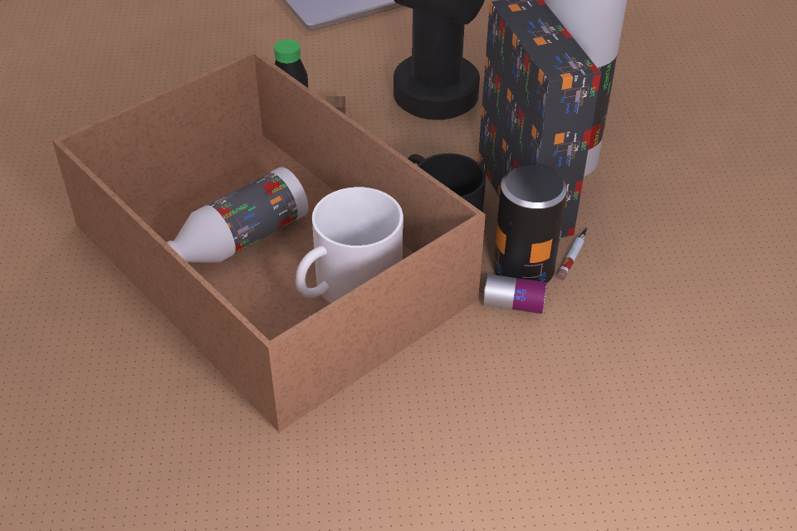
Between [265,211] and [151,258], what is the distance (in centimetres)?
14.7

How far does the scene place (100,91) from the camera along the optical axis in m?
1.36

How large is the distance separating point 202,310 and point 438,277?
229mm

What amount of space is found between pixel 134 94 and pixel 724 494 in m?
0.87

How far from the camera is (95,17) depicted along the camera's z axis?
1.49 meters

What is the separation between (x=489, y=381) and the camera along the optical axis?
101.5cm

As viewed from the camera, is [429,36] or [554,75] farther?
[429,36]

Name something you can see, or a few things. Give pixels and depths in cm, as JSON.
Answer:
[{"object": "battery", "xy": [515, 294], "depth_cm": 106.1}, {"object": "mug", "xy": [351, 227], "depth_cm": 111.5}]

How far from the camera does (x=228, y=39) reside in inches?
57.00

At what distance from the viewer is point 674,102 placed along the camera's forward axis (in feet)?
4.42

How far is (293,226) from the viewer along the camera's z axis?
3.837 feet

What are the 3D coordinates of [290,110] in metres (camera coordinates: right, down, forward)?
(-0.125, -0.179, 1.204)

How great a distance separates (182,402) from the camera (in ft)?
3.26

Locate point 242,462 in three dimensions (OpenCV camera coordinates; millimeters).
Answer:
(-141, 179, 946)

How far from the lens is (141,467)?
942 millimetres

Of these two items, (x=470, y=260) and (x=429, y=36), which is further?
(x=429, y=36)

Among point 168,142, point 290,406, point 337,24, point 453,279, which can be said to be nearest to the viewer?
point 290,406

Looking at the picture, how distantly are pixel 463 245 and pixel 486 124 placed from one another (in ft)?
0.78
